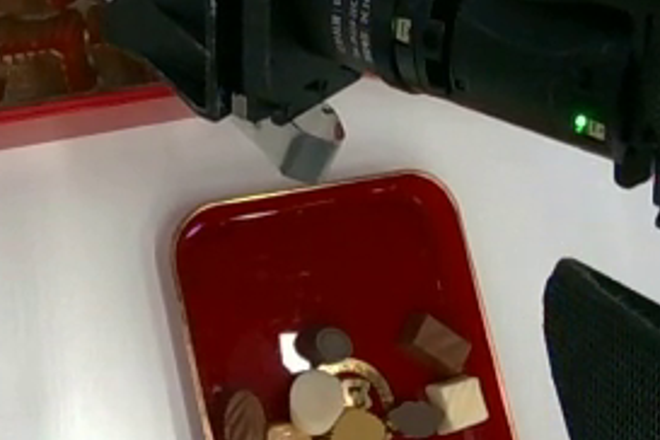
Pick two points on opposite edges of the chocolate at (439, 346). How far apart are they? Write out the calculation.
Physical size ≈ 3.8 cm
Edges: (405, 324), (463, 363)
Size in the image = sqrt((463 - 405)^2 + (363 - 324)^2) = 70 px
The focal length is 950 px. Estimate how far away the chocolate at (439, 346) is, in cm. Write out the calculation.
Distance = focal length * physical size / size in the image = 950 * 3.8 / 70 = 51.6 cm
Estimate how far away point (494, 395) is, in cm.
51.3
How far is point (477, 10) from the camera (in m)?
0.244
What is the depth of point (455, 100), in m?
0.265
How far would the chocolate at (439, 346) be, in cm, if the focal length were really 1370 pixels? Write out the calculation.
Distance = focal length * physical size / size in the image = 1370 * 3.8 / 70 = 74.4 cm
